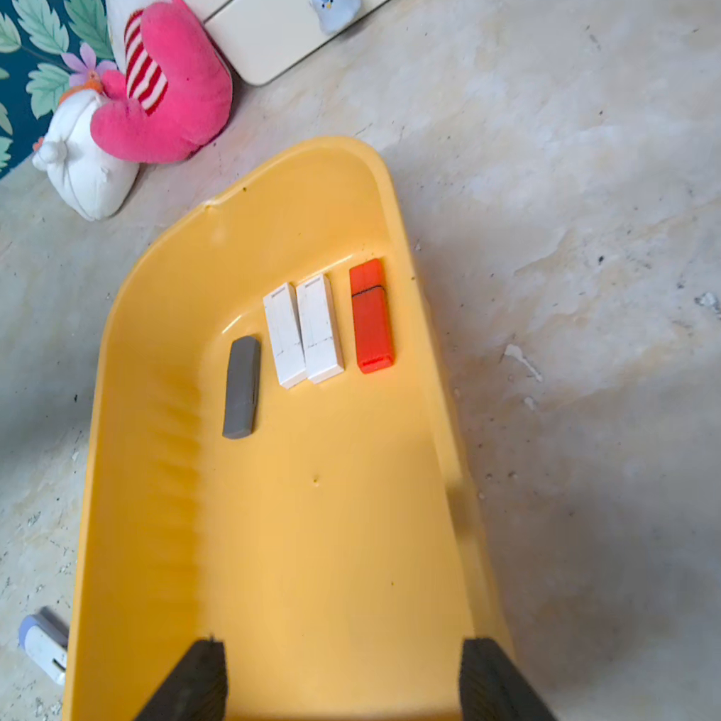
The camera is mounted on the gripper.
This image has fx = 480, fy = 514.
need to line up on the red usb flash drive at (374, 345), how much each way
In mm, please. right by 22 and up by 9
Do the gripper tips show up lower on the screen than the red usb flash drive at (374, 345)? Yes.
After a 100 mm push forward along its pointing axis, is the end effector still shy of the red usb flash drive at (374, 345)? Yes.
